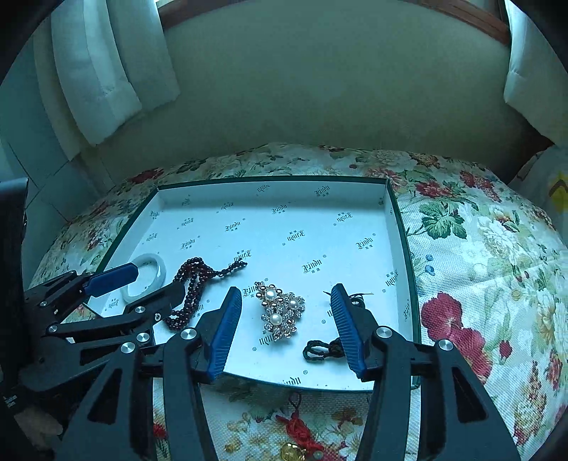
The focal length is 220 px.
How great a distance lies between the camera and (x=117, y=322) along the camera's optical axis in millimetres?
86

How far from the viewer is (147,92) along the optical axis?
29.3 cm

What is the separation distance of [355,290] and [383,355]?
0.115m

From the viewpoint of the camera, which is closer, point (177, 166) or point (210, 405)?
point (210, 405)

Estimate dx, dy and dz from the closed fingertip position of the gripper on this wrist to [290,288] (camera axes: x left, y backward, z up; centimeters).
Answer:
(-0.2, -6.1, -0.9)

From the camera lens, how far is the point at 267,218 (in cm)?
25.5

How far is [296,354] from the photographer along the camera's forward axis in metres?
0.149

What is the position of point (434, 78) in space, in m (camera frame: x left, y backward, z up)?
(-0.317, -0.288, 0.340)

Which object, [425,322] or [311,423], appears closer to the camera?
[311,423]

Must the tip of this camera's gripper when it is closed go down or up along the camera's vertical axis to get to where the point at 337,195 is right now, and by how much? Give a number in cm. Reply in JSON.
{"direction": "up", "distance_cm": 8.7}

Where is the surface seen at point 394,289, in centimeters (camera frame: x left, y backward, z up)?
(-9.6, -17.2, -4.6)

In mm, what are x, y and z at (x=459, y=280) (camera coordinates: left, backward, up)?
(-172, -162, -43)

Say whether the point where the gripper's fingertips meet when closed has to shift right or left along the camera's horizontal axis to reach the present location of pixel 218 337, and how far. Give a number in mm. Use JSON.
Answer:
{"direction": "left", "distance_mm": 28}

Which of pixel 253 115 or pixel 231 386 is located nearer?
pixel 231 386

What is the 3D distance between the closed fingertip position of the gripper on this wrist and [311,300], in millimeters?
57

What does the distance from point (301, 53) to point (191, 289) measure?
44.5 cm

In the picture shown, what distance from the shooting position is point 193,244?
24.3cm

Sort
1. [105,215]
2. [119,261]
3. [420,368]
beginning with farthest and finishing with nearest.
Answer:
[105,215] > [119,261] > [420,368]

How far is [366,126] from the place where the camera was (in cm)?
40.5

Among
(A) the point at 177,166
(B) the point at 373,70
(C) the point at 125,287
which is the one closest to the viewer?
(C) the point at 125,287

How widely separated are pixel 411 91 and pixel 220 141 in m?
0.451

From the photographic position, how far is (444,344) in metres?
0.062

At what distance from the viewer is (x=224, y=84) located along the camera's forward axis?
1.212ft

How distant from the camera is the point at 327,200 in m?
0.258

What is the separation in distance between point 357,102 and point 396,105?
0.292ft

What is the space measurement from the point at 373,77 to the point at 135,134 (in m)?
0.612

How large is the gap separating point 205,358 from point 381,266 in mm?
171
